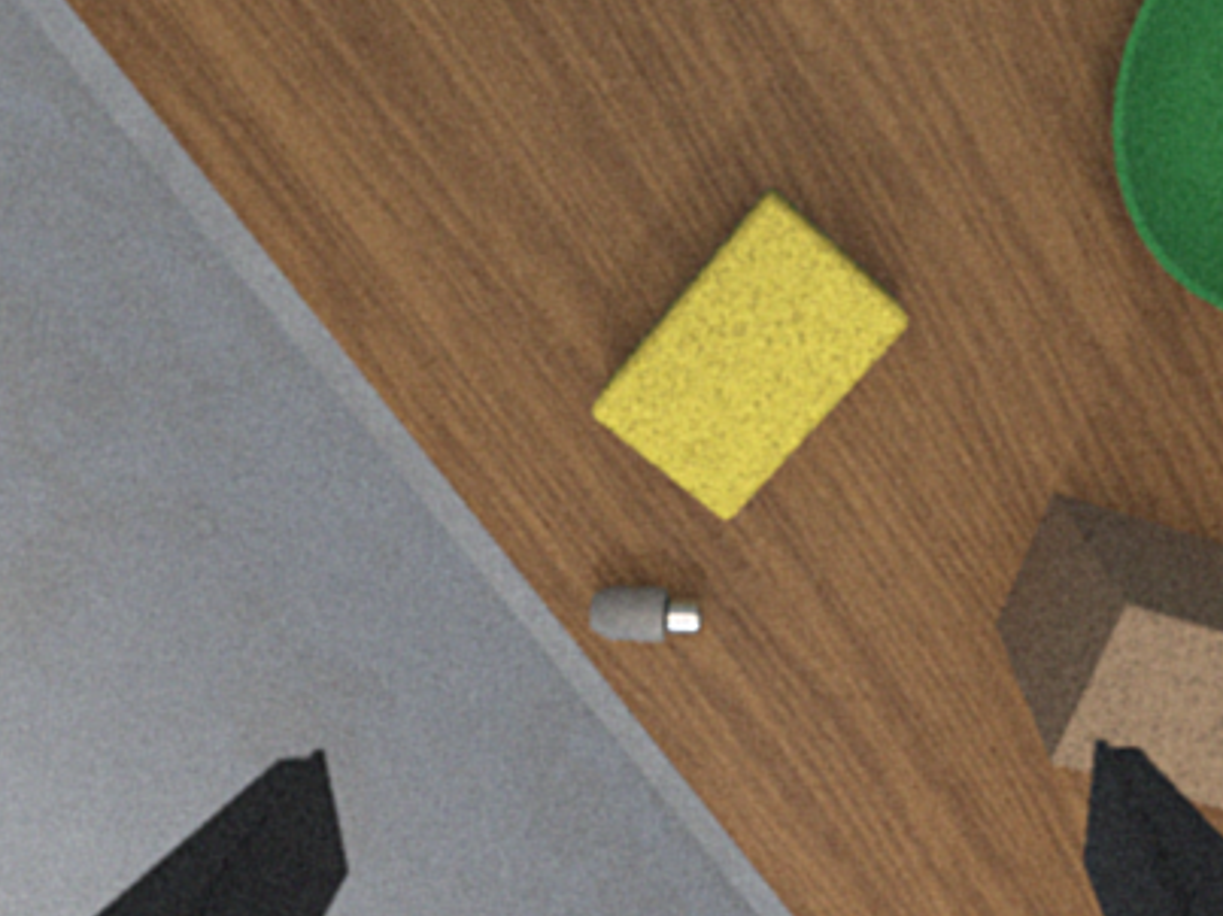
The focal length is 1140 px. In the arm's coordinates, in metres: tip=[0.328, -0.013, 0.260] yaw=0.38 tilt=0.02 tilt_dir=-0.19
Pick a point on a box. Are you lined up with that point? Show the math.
Box: at (1163, 656)
Where the gripper would land: (749, 326)
Offset right in the picture ≈ 0.121 m
Offset up in the picture ≈ -0.087 m
Picture right, in the arm's axes = (cos(yaw), sin(yaw)) = (cos(0.38), sin(0.38)) = (0.929, 0.371)
Picture up, in the arm's axes = (-sin(yaw), cos(yaw)) = (-0.371, 0.929)
Move = offset right × picture right + offset up × picture up = 0.121 × (0.929, 0.371) + (-0.087) × (-0.371, 0.929) = (0.145, -0.036) m
Goal = tip + move = (0.328, -0.013) + (0.145, -0.036) = (0.473, -0.049) m
Distance to move = √(0.145² + (-0.036)²) = 0.149 m
Lined up (within 0.02 m)? 0.149 ≥ 0.02, so no
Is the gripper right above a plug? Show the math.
Plug: at (644, 614)
Where the gripper would land: (749, 326)
Offset right in the picture ≈ -0.041 m
Offset up in the picture ≈ -0.108 m
Picture right, in the arm's axes = (cos(yaw), sin(yaw)) = (cos(0.38), sin(0.38)) = (0.929, 0.371)
Picture up, in the arm's axes = (-sin(yaw), cos(yaw)) = (-0.371, 0.929)
Move = offset right × picture right + offset up × picture up = -0.041 × (0.929, 0.371) + (-0.108) × (-0.371, 0.929) = (0.002, -0.116) m
Goal = tip + move = (0.328, -0.013) + (0.002, -0.116) = (0.330, -0.129) m
Distance to move = √(0.002² + (-0.116)²) = 0.116 m
Lined up (within 0.02 m)? 0.116 ≥ 0.02, so no
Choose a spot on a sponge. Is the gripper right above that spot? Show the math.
Sponge: at (751, 356)
Where the gripper would land: (749, 326)
Offset right in the picture ≈ 0.000 m
Offset up in the picture ≈ -0.010 m
Picture right, in the arm's axes = (cos(yaw), sin(yaw)) = (cos(0.38), sin(0.38)) = (0.929, 0.371)
Picture up, in the arm's axes = (-sin(yaw), cos(yaw)) = (-0.371, 0.929)
Move = offset right × picture right + offset up × picture up = 0.000 × (0.929, 0.371) + (-0.010) × (-0.371, 0.929) = (0.004, -0.009) m
Goal = tip + move = (0.328, -0.013) + (0.004, -0.009) = (0.332, -0.022) m
Distance to move = √(0.004² + (-0.009)²) = 0.010 m
Lined up (within 0.02 m)? 0.010 < 0.02, so yes
